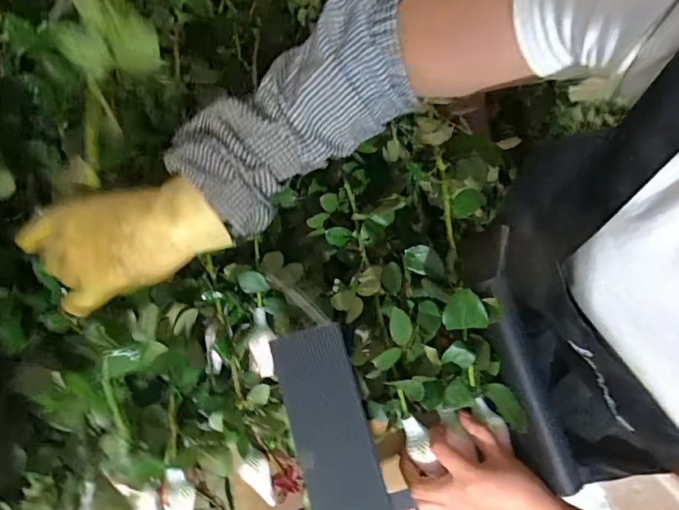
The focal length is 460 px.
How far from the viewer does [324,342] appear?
44.5 centimetres

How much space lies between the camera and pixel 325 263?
57.7 cm

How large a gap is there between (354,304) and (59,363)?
343mm

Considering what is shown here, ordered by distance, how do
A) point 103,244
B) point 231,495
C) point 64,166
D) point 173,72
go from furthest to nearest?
point 173,72
point 64,166
point 231,495
point 103,244

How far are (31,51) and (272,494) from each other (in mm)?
636

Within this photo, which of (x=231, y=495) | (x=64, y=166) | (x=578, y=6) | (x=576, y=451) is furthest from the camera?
(x=64, y=166)

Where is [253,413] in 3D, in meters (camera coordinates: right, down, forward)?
(-0.106, 0.194, 0.534)

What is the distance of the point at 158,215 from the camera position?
0.397 m

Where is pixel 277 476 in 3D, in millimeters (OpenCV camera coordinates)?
(-79, 278, 543)

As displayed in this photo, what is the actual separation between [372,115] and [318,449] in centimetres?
30.5

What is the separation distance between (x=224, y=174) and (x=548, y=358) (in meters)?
0.359

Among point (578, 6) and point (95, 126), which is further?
point (95, 126)

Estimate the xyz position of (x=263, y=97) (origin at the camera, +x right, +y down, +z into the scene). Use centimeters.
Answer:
(-6.7, -13.3, 40.6)

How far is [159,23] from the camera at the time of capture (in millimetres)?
668

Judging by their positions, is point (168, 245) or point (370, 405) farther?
point (370, 405)

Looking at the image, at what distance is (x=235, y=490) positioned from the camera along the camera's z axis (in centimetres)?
54.1

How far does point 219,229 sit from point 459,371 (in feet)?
0.957

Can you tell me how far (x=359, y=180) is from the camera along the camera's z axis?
0.575 meters

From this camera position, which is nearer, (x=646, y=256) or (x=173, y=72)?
(x=646, y=256)

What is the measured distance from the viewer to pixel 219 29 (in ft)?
2.326

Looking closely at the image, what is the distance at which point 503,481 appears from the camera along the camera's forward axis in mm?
417

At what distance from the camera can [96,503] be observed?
18.48 inches

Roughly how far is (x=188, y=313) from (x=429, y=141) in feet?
1.173
